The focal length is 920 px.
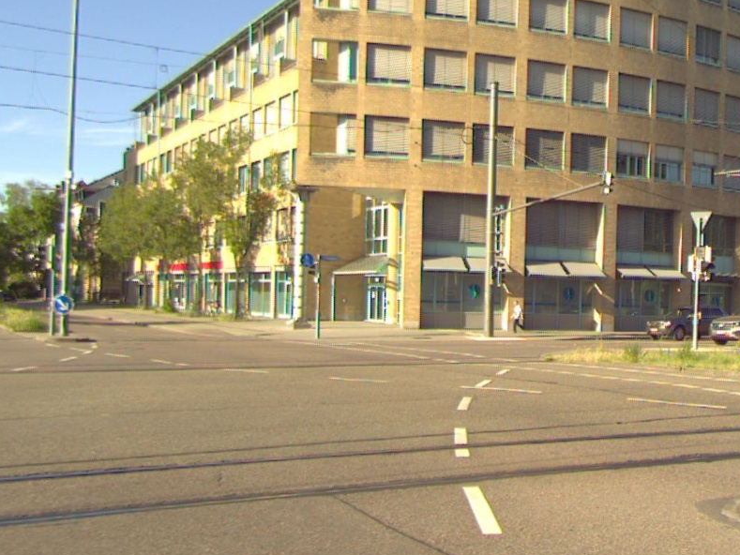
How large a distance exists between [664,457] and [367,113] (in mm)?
40507

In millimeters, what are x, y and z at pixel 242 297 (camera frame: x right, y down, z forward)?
(-8707, 1358, 67468)

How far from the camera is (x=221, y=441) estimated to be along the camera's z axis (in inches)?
355

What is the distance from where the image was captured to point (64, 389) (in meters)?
13.4

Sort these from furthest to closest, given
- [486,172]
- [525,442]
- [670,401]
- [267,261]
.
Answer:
[267,261] → [486,172] → [670,401] → [525,442]

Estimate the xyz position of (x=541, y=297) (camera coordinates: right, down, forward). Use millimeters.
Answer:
(9312, 1033, 49388)

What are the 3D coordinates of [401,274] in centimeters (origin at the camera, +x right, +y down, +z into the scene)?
(172, -16, 4727)

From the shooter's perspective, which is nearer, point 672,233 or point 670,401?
point 670,401

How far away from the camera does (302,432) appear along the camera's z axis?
9.47 m

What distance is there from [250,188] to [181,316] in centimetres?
865

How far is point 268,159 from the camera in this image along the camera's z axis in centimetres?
5526

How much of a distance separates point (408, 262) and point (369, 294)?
1221 centimetres

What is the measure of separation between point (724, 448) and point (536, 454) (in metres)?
2.01

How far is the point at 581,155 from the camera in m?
55.9

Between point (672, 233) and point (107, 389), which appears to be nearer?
point (107, 389)

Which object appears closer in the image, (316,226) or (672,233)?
(672,233)

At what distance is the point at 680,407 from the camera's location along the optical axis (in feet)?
38.2

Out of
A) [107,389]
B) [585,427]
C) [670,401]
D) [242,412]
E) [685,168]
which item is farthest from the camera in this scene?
[685,168]

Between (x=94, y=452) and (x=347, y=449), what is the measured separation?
2.17 m

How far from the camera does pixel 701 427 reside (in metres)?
9.90

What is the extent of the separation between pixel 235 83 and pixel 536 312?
34.0m

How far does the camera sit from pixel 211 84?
77.9 meters

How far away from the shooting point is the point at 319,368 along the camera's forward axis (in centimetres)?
1740
